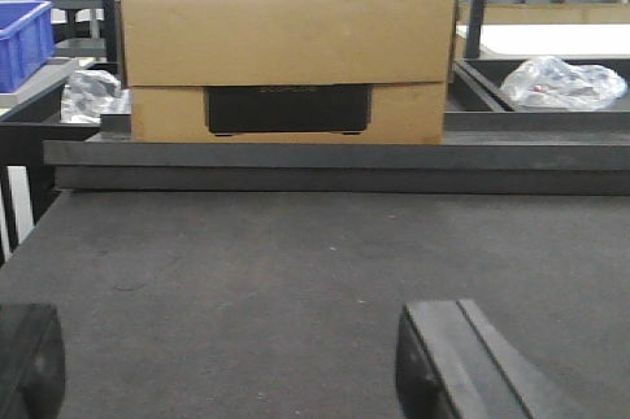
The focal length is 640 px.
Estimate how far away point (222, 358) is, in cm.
60.7
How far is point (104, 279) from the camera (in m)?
0.746
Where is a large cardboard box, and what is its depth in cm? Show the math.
Position in the image: (374, 31)
Opposite edges: (124, 57), (450, 57)
Span in the image = 450 - 124 = 326 px
Physical span ≈ 45.4 cm
Depth = focal length * physical span / span in the image = 640 * 45.4 / 326 = 89.1 cm
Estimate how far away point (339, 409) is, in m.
0.545
